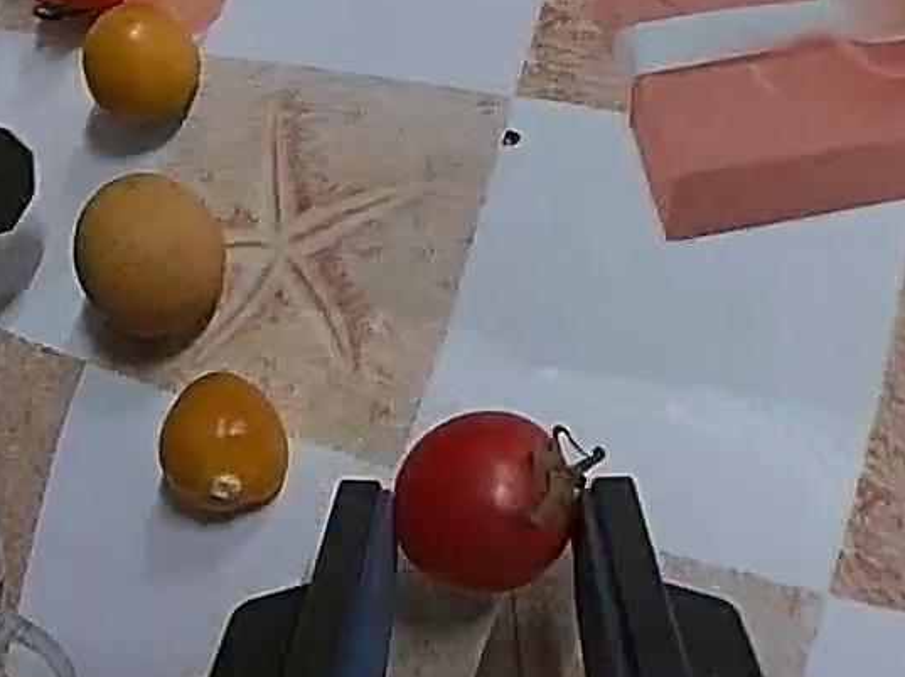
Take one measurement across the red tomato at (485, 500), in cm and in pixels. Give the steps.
True size ~ 2.2 cm
Edge pixels: (457, 590), (512, 414)
Size in pixels = sqrt((512 - 457)**2 + (590 - 414)**2) = 184 px
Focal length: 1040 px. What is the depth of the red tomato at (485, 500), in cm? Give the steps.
Depth = focal length * true size / size in pixels = 1040 * 2.2 / 184 = 12.4 cm
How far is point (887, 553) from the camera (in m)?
0.13
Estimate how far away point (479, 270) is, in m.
0.16
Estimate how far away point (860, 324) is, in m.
0.14
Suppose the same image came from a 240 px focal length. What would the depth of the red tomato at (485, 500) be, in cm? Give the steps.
Depth = focal length * true size / size in pixels = 240 * 2.2 / 184 = 2.9 cm
